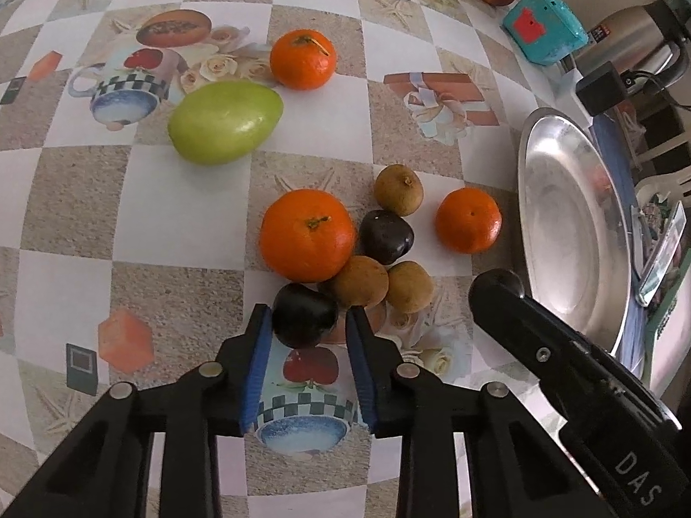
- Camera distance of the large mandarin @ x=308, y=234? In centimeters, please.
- 11cm
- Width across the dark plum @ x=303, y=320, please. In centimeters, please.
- 3cm
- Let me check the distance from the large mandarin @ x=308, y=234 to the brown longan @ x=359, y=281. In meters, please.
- 0.03m
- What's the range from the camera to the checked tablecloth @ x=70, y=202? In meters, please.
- 0.12m
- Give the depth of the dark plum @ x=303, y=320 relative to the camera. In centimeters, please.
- 12cm
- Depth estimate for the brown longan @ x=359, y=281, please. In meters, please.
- 0.13m
